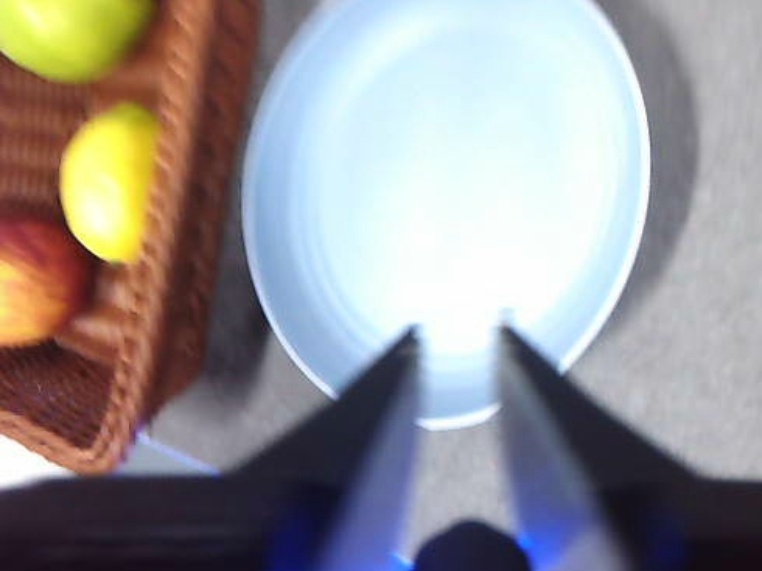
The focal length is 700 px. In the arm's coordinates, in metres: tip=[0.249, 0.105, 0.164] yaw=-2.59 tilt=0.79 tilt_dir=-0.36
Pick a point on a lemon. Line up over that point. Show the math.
Lemon: pixel (104, 181)
Spot straight below the gripper: (683, 374)
Offset right in the image ≈ -0.257 m
Offset up in the image ≈ 0.088 m
Image right, in the arm's axes = (cos(yaw), sin(yaw)) = (cos(-2.59), sin(-2.59)) = (-0.852, -0.524)
Image up, in the arm's axes = (-sin(yaw), cos(yaw)) = (0.524, -0.852)
Move = offset right × image right + offset up × image up = -0.257 × (-0.852, -0.524) + 0.088 × (0.524, -0.852) = (0.265, 0.060) m
Target = tip + move = (0.249, 0.105) + (0.265, 0.060) = (0.514, 0.165) m
Length of the move = √(0.265² + 0.060²) = 0.272 m
Lined up to begin with (within 0.02 m)? 0.272 ≥ 0.02, so no
